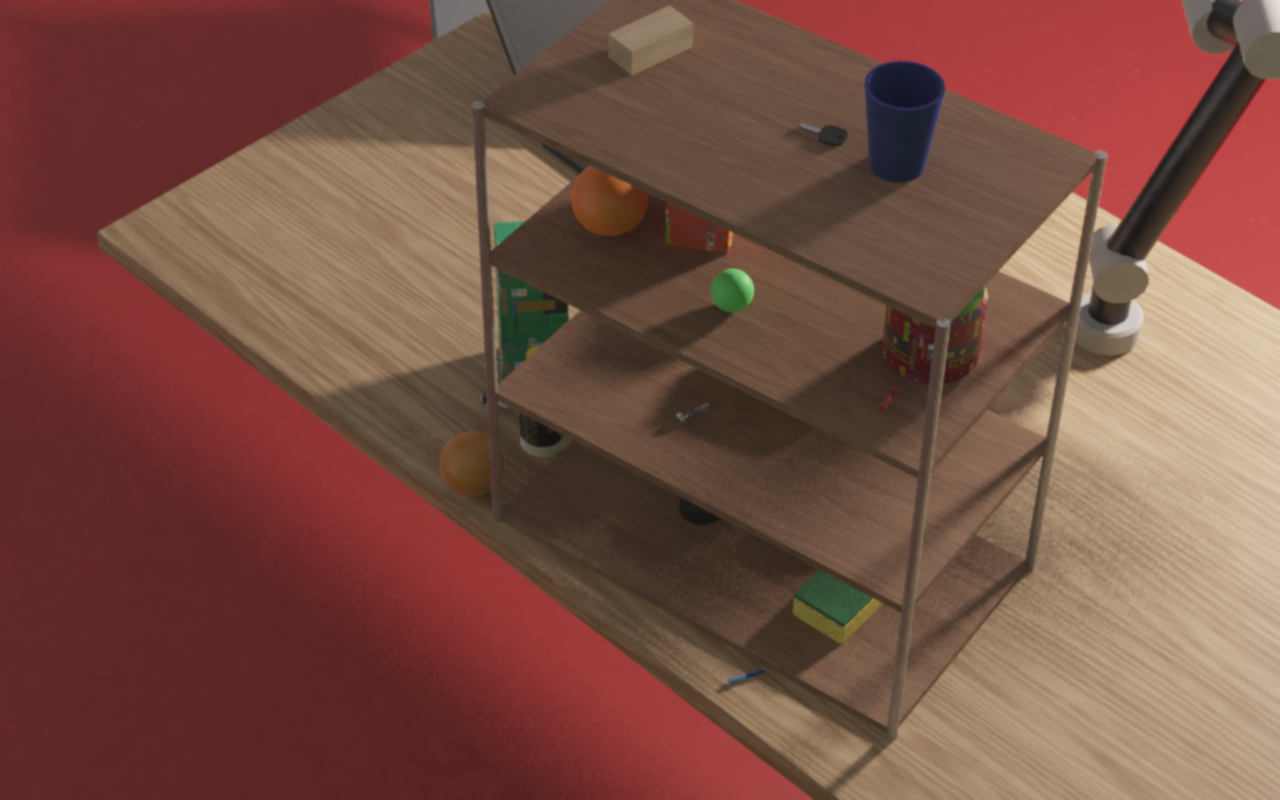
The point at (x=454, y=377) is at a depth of 9.2 ft.
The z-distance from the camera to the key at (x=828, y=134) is 7.3 ft.
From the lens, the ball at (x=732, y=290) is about 7.6 ft away.
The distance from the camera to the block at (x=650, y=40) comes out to 7.5 ft.
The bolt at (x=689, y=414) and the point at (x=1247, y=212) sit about 6.2 ft from each other.
